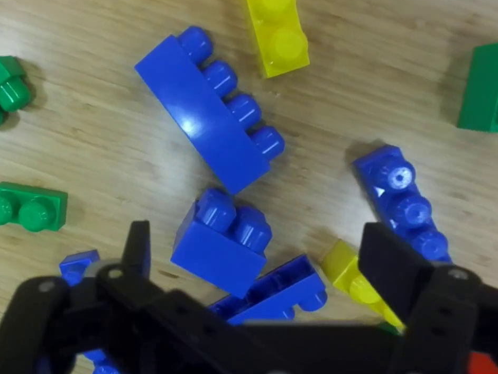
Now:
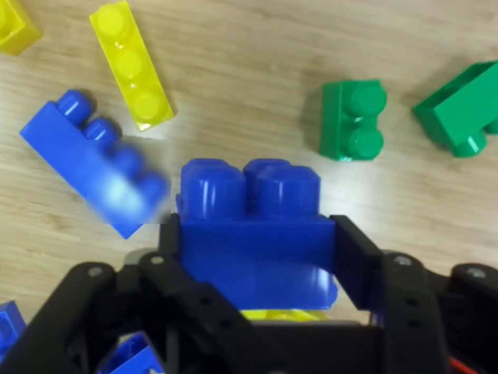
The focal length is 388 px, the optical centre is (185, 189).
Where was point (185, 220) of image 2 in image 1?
moved
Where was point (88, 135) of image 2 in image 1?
[208, 77]
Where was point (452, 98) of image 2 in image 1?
out of view
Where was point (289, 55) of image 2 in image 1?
[441, 9]
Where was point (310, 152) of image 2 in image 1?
[446, 122]
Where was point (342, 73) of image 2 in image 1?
out of view
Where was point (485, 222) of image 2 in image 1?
out of view
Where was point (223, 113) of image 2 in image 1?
[353, 70]
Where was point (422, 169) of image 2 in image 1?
out of view
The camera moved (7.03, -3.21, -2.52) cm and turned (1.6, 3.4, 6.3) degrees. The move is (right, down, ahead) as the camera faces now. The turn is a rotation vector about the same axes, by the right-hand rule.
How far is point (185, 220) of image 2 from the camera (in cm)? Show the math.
In image 1: it moved, so can't triangulate
Estimated depth ~ 15.3 cm
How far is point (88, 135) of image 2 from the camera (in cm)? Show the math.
In image 1: (208, 77)
Lens distortion: small
Corrected for the turn = (208, 77) rotated by (-1.6, -3.4, -6.3) degrees = (173, 88)
Parallax in x = 173 - 88 = 85 px
Pixels from centre = 173 - 185 = -12 px
Depth = (focal length * move right - pixels from centre * move ahead) / parallax = (388 * 7.03 - (-12) * (-2.52)) / 85 = (2727.64 - 30.24) / 85 = 2697.4 / 85 = 31.7 cm
